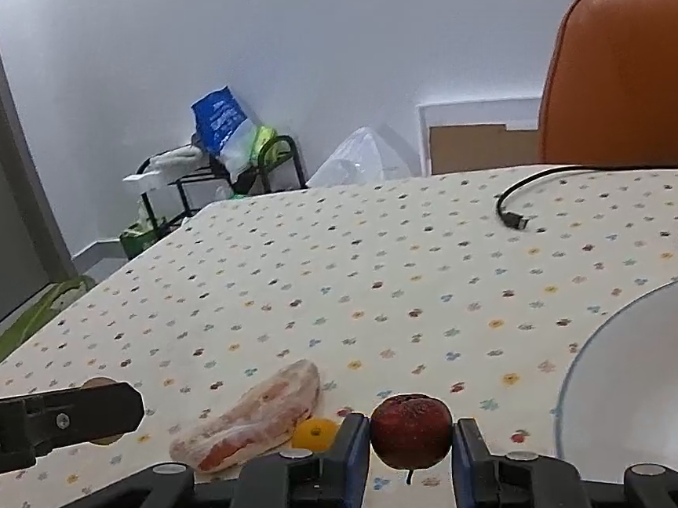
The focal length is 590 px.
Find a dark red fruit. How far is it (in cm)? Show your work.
Position in the image: (408, 423)
Edge pixels: (411, 394), (411, 469)
Size in the image = 469 - 394 = 75 px
Real size: about 1.8 cm
Depth = focal length * real size / size in the image = 590 * 1.8 / 75 = 14.2 cm
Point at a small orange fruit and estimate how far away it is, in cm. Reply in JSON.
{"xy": [312, 434], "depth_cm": 24.4}
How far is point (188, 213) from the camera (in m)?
2.287
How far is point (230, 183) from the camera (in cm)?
202.3
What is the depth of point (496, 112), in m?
1.673
